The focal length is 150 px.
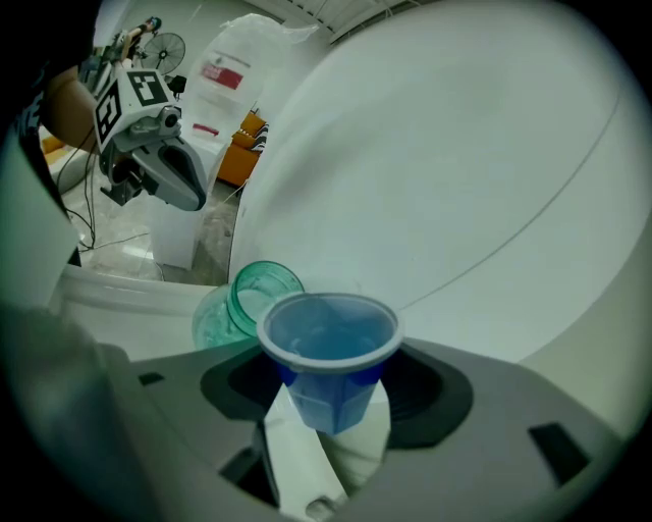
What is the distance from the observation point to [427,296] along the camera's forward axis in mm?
135

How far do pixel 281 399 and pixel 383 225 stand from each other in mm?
353

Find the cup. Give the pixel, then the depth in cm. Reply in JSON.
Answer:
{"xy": [328, 346], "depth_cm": 10.2}

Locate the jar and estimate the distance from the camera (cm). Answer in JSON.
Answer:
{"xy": [251, 297], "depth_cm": 11.4}

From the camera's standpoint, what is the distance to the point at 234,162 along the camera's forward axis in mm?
1247

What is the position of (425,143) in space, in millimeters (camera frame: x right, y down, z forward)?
(132, -158, 159)

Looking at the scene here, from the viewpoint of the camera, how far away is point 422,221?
0.153 m

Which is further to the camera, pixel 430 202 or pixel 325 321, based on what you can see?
pixel 430 202

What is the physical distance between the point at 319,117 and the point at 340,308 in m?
0.680

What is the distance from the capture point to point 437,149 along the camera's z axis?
0.146 metres

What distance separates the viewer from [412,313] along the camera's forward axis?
0.142 meters

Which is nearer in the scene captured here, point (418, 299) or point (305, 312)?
point (305, 312)

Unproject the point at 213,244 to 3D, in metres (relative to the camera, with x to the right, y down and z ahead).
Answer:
(-0.900, -0.115, 1.038)

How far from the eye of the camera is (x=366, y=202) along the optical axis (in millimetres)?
219

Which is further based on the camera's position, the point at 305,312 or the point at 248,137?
the point at 248,137

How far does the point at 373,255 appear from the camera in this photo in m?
0.193

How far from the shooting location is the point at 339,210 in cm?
26.0

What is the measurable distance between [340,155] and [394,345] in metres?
0.352

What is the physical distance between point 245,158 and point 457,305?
1.789 m
